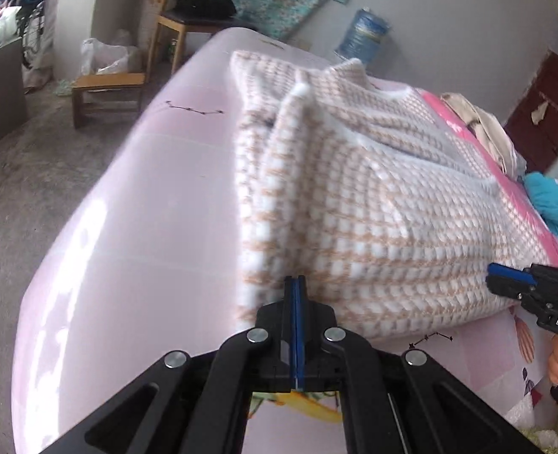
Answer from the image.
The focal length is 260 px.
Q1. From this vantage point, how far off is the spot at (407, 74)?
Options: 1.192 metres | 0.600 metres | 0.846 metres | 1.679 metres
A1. 1.679 metres

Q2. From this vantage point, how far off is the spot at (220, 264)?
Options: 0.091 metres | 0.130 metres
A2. 0.130 metres

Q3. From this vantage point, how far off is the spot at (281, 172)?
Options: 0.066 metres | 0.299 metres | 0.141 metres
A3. 0.141 metres

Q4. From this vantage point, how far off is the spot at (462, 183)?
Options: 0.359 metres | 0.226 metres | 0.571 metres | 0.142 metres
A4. 0.226 metres

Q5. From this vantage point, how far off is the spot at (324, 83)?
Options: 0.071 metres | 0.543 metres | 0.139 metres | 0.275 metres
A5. 0.275 metres

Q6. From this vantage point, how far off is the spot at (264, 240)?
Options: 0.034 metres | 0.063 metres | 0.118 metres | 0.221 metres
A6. 0.118 metres

